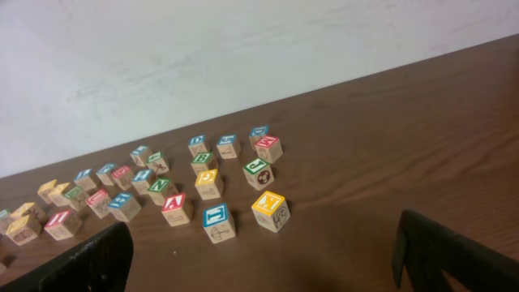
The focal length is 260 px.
Prompt: Jaw opening for the block at column 271, row 211, in centimetres?
Response: 4.1

Prompt: Is the blue-faced cube at column 123, row 206 farther from the camera than the block at column 271, row 211, or is it the other way around?
Response: blue-faced cube

Prompt: Edge to edge, how wide is the blue-faced cube at column 123, row 206, in centimetres?
Response: 3.8

Prompt: Let me check the distance from the block at column 271, row 211 to the blue-faced cube at column 123, row 206. [centimetres]
Response: 23.1

